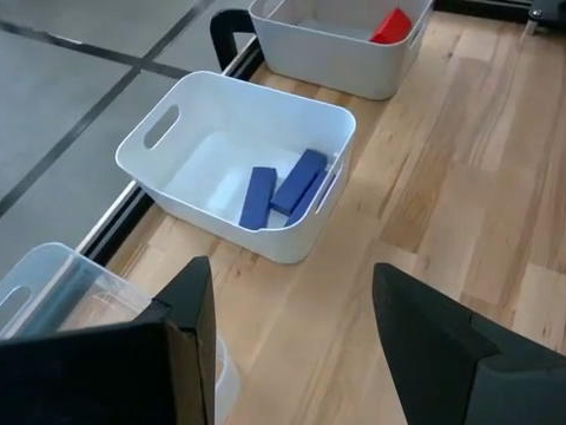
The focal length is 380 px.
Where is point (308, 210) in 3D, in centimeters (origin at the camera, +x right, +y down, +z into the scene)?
(1.9, -0.1, 29.0)

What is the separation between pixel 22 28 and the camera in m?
2.476

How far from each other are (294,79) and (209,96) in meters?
0.134

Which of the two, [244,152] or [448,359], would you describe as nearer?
[448,359]

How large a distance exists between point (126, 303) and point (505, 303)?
335 millimetres

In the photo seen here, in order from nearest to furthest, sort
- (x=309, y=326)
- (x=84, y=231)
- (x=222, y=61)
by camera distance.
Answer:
1. (x=309, y=326)
2. (x=222, y=61)
3. (x=84, y=231)

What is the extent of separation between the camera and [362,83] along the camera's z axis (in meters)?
0.443

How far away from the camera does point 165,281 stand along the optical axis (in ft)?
1.206

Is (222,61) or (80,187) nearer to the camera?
(222,61)

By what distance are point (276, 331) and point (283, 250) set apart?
0.069m

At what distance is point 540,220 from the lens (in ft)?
1.134

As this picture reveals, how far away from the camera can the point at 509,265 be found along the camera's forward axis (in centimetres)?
32.8

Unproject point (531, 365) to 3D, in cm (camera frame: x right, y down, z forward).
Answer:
(3.7, 2.3, 5.6)

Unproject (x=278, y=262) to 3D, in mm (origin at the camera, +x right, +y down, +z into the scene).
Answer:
(-4, 47, 357)

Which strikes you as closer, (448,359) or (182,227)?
(448,359)

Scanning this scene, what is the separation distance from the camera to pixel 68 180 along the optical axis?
5.483ft

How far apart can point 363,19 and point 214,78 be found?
0.248 meters

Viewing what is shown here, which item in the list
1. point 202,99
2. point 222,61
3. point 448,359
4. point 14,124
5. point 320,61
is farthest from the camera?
point 14,124

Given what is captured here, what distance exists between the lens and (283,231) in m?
0.293

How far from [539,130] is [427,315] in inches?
16.66

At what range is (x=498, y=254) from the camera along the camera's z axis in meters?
0.335

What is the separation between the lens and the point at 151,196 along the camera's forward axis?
38.1cm

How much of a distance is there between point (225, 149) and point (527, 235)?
0.320m
